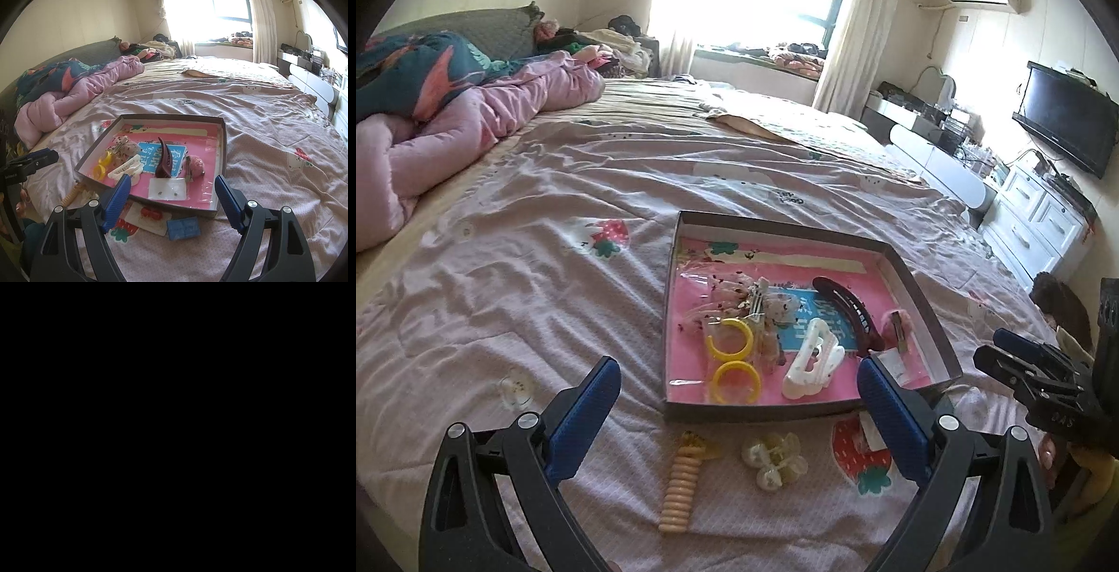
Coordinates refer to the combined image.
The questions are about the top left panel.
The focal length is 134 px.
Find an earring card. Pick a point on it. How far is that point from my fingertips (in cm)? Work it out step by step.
Where the fingertips would meet: at (174, 179), depth ≈ 12.9 cm
Earring card: at (167, 189), depth ≈ 21.3 cm
Forward = object depth - fingertip depth = 21.3 - 12.9 = 8.4 cm
Right of the fingertips ≈ -1.0 cm
Down from the fingertips ≈ 4.2 cm
Total distance = √(forward² + right² + down²) = √(8.4² + (-1.0)² + 4.2²) = 9.4 cm
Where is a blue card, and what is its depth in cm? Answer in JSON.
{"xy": [184, 227], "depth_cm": 15.0}
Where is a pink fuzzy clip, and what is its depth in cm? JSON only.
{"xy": [194, 164], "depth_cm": 22.2}
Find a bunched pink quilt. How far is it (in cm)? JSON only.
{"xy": [71, 95], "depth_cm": 62.1}
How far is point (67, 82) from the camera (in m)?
0.590
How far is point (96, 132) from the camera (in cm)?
39.7
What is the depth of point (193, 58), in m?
1.988
